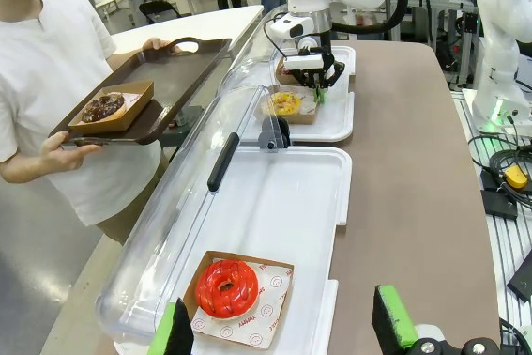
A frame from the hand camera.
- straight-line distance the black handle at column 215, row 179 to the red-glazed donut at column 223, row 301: 18 centimeters
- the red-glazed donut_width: 9 centimeters
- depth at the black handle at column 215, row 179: 38 centimeters
